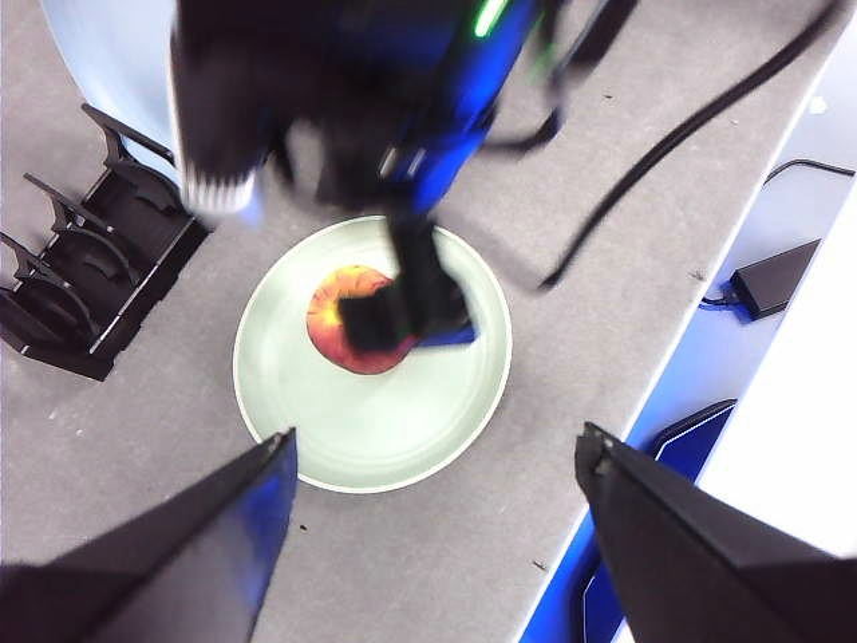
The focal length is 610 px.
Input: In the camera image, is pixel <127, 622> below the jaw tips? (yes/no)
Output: yes
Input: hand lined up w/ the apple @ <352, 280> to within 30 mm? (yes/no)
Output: no
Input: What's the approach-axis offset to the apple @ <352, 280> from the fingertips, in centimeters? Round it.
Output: 25
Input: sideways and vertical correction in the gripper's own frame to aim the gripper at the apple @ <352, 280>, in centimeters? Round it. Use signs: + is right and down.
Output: [-5, 4]
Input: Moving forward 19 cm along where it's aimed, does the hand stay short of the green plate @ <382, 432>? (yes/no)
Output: yes
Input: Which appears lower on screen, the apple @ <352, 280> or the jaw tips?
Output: the jaw tips
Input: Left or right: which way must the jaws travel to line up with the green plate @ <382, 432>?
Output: left
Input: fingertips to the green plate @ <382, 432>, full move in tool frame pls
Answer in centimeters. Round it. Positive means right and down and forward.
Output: [-4, 15, 25]
